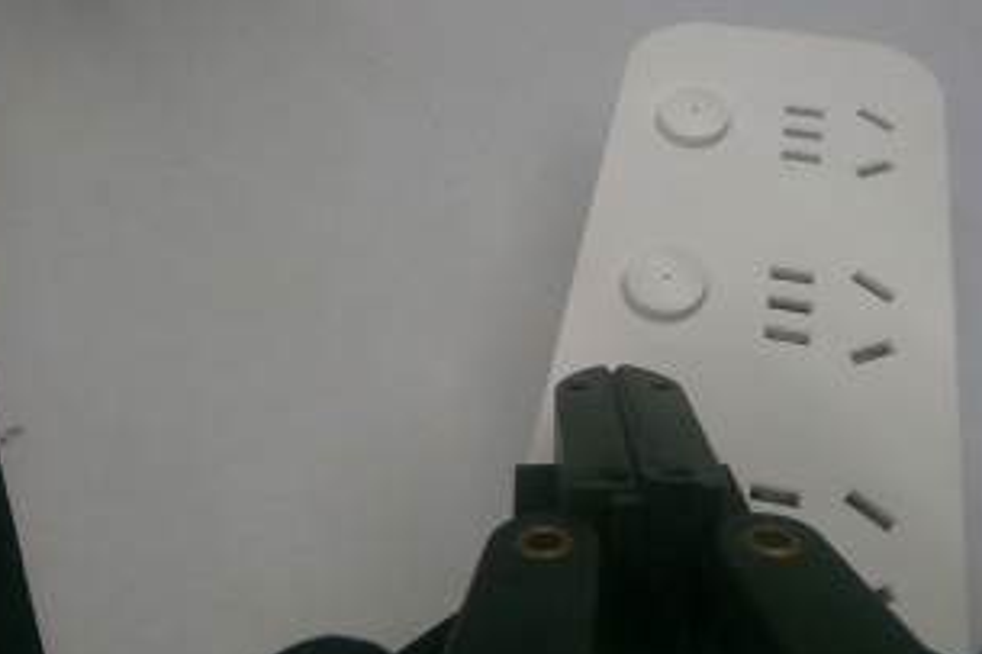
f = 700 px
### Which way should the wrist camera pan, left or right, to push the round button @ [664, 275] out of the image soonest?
Left.

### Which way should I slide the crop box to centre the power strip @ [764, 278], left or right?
Right.

